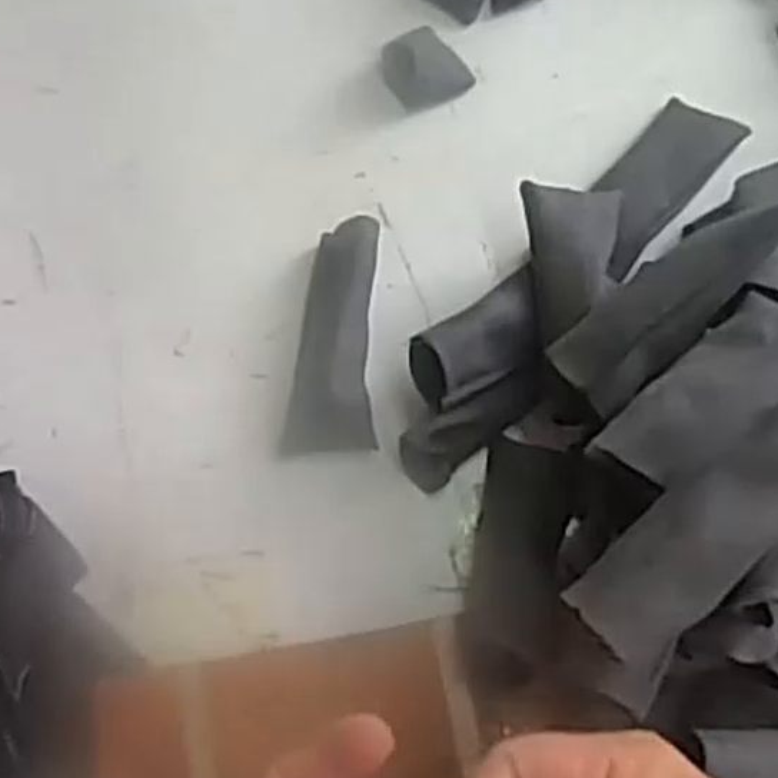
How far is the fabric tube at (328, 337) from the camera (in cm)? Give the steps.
Edges: (342, 221), (342, 453)
True size ≈ 10.2 cm
Apparent size = 453 - 221 = 232 px
Focal length ≈ 1100 px
Depth = focal length * true size / apparent size = 1100 * 10.2 / 232 = 48.4 cm
